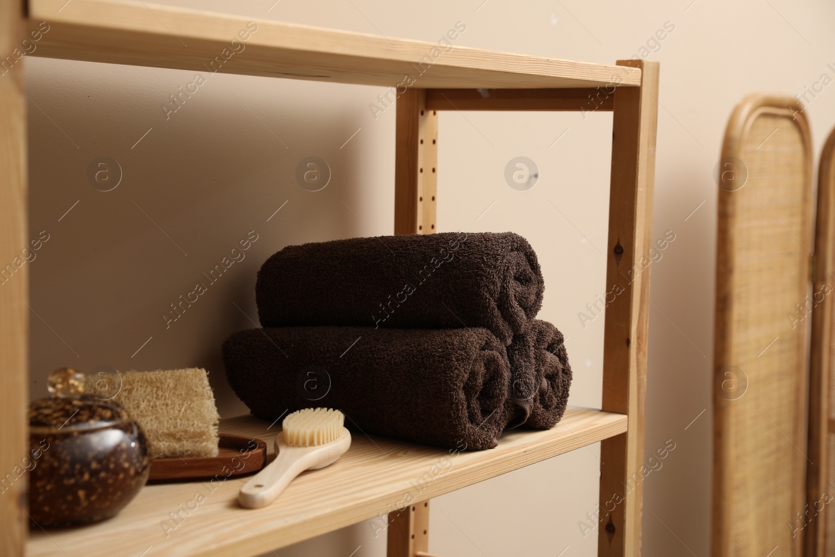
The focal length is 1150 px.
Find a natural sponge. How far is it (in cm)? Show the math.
Location: (165, 407)
Opposite edges: (87, 376), (218, 439)
Size in pixels = √((218 - 87)² + (439 - 376)²) = 145 px
Physical size ≈ 13.4 cm
Distance from the camera = focal length · physical size / size in pixels = 1150 · 13.4 / 145 = 106.3 cm
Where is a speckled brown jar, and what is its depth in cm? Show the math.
Location: (83, 460)
Opposite edges: (71, 523), (94, 398)
Size in pixels = √((94 - 71)² + (523 - 398)²) = 127 px
Physical size ≈ 10.1 cm
Distance from the camera = focal length · physical size / size in pixels = 1150 · 10.1 / 127 = 91.5 cm
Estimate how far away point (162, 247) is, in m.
1.253
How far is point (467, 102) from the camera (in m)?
1.441
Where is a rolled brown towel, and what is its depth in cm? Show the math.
Location: (406, 282)
Opposite edges: (255, 285), (541, 280)
Size in pixels = √((541 - 255)² + (285 - 280)²) = 286 px
Physical size ≈ 29.9 cm
Distance from the camera = focal length · physical size / size in pixels = 1150 · 29.9 / 286 = 120.2 cm
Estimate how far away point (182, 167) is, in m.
1.265
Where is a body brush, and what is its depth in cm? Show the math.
Location: (298, 452)
Opposite edges: (240, 505), (342, 413)
Size in pixels = √((342 - 240)² + (505 - 413)²) = 137 px
Physical size ≈ 12.9 cm
Distance from the camera = focal length · physical size / size in pixels = 1150 · 12.9 / 137 = 108.3 cm
